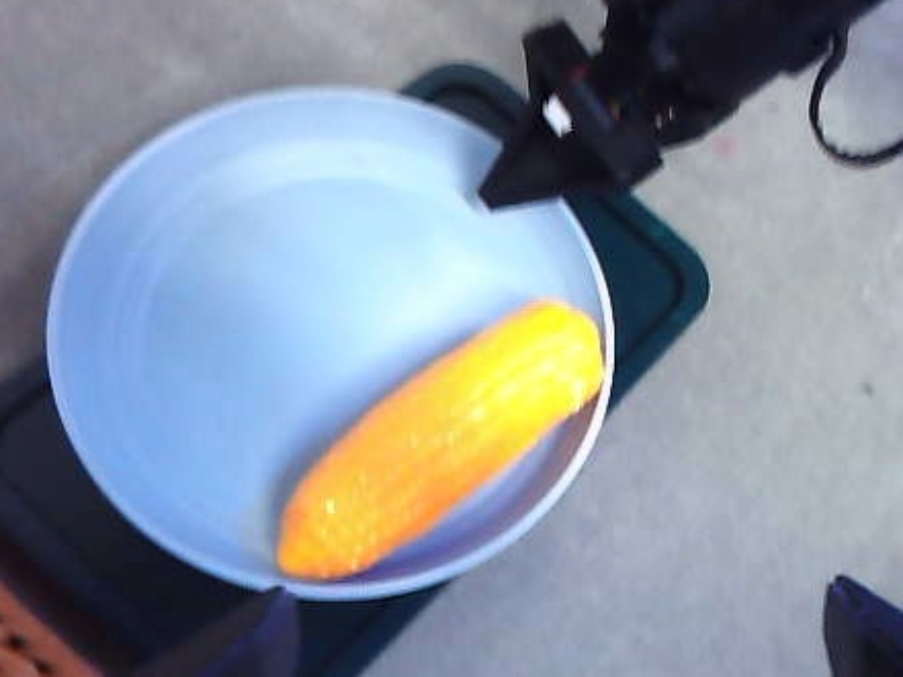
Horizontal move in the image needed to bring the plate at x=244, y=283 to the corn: right.
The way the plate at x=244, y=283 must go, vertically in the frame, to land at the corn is down.
